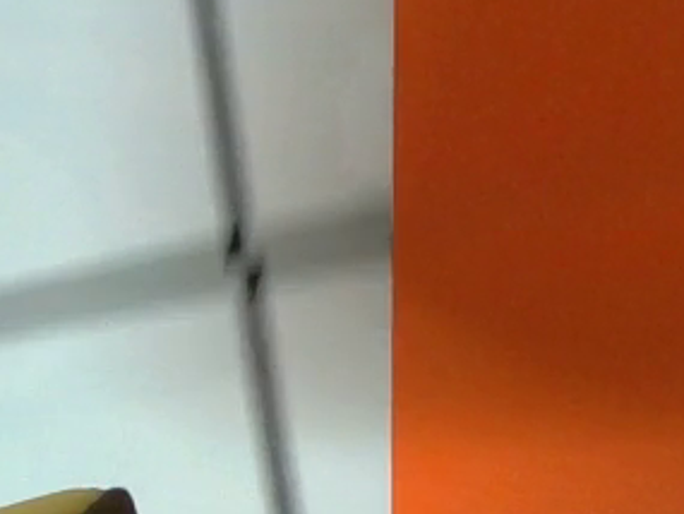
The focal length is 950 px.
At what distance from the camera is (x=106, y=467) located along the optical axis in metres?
0.156

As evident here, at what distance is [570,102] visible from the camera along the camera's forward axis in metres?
0.100

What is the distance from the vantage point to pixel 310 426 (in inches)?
5.17

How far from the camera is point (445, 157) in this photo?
11.0 cm

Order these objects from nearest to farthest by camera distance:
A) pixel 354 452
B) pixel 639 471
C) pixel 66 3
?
pixel 639 471, pixel 354 452, pixel 66 3

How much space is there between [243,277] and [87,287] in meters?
0.033

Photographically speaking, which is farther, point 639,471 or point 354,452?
point 354,452

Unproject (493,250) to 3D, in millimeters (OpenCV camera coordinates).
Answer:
(18, -1, 109)

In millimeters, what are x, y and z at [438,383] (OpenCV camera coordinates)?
(12, 15, 116)

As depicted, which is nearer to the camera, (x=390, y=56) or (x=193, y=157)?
(x=390, y=56)

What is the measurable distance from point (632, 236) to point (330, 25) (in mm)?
51

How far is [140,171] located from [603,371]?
7.8cm

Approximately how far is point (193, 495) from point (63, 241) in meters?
0.046

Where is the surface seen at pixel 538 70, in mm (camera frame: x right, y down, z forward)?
(22, -20, 102)

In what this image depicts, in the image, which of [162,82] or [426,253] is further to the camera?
[162,82]

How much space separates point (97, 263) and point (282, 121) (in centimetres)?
4.3

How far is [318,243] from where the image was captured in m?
0.128

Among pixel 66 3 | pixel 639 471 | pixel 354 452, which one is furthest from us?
pixel 66 3

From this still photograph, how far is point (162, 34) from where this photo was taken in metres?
0.143

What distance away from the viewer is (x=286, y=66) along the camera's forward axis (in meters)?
0.129

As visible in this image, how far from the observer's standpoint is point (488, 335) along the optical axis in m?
0.111

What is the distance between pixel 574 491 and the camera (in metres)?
0.106

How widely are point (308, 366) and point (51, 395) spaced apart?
54mm
